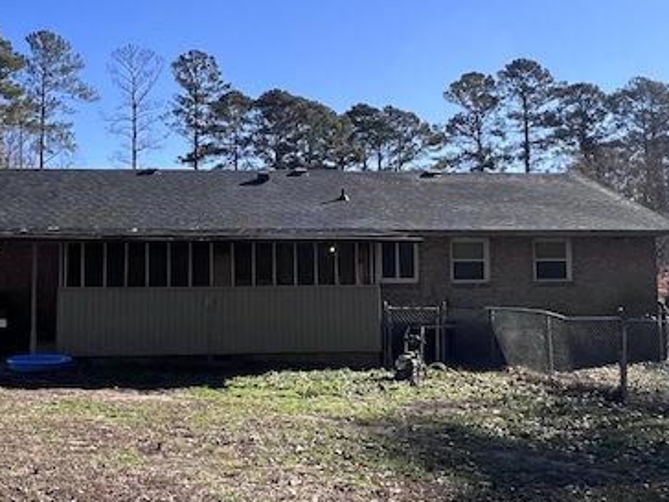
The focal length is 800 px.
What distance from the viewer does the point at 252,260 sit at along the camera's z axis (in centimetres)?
1541

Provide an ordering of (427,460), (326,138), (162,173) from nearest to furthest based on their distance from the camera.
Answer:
(427,460) → (162,173) → (326,138)

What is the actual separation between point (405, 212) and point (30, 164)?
26845 millimetres

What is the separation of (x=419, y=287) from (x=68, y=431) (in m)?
11.1

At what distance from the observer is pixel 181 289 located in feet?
48.7

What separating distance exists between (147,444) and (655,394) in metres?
7.24

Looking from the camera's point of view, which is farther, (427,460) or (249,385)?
(249,385)

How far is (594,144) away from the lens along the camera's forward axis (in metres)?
47.0

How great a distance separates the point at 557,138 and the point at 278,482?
144 feet

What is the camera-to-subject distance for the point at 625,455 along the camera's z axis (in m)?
7.98

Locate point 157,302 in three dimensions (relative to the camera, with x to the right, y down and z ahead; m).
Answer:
(-3.32, 0.97, 14.75)

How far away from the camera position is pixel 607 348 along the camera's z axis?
695 inches

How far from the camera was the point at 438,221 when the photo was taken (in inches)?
722

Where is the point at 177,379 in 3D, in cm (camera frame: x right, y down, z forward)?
(-257, 210, 1296)

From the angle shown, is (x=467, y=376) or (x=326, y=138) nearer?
(x=467, y=376)

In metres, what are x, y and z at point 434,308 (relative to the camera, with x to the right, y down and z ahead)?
(2.05, 1.17, 17.16)

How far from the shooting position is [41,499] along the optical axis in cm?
565

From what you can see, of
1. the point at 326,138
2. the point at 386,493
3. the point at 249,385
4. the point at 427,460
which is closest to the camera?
the point at 386,493

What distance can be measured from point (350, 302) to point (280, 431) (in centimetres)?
686

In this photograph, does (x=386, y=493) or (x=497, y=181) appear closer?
(x=386, y=493)

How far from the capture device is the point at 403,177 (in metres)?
21.8

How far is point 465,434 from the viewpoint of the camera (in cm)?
883

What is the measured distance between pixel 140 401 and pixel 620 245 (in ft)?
42.2
